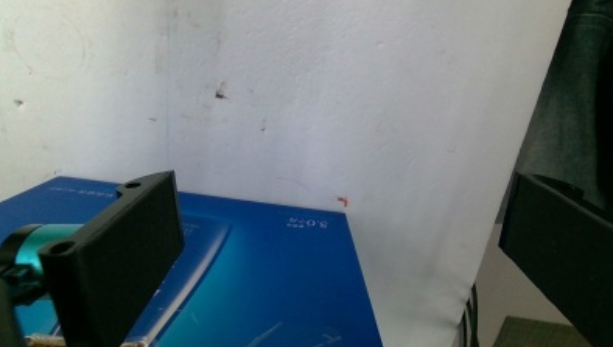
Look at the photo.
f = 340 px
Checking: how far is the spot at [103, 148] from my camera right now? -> It's 27.7 cm away.
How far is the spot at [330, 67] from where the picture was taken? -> Approximately 26.2 cm.
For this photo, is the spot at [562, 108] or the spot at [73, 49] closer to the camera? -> The spot at [73, 49] is closest.
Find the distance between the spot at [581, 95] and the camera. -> It's roughly 35.1 cm from the lens.
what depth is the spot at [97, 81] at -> Approximately 26.0 cm.
